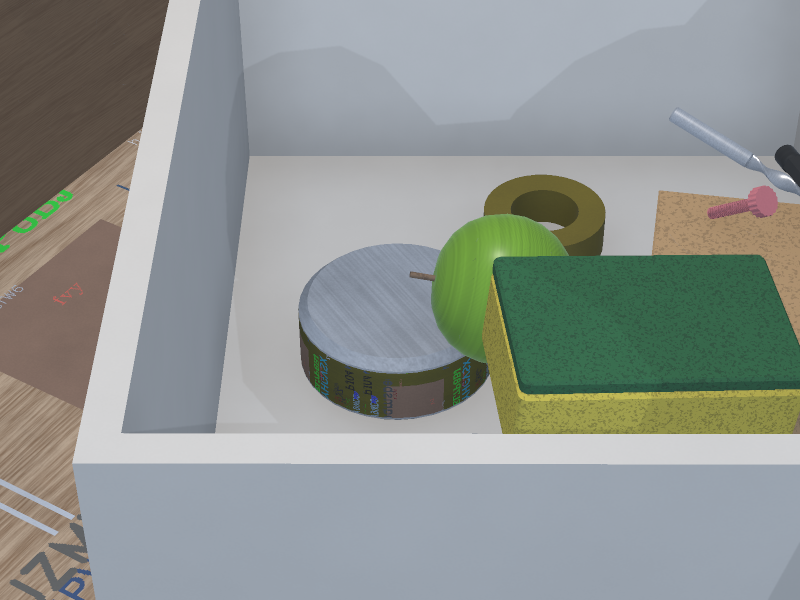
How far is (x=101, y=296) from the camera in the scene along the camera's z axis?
0.824m

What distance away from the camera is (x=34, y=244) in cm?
85.5

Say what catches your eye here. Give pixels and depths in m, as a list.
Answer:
- bolt (755,204): 0.677 m

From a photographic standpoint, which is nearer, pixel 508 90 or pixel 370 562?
pixel 370 562

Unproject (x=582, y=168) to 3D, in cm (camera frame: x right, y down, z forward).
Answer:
(9.2, -6.6, 89.6)

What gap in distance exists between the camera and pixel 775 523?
20.24 inches

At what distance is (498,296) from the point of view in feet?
1.984

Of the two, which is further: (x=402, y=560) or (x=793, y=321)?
(x=793, y=321)

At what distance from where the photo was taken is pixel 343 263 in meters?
0.781

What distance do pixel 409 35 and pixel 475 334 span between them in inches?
8.42

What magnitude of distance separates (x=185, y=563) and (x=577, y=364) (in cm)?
14.3

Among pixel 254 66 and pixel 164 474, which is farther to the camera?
pixel 254 66

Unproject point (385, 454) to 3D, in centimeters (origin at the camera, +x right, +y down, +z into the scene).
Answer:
(-0.4, 4.4, 50.3)

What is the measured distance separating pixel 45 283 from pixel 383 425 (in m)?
0.188

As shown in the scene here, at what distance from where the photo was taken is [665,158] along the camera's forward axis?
2.959 feet

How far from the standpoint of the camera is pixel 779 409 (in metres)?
0.589

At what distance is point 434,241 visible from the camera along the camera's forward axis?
85.0 centimetres

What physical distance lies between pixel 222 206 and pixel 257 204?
0.096 meters
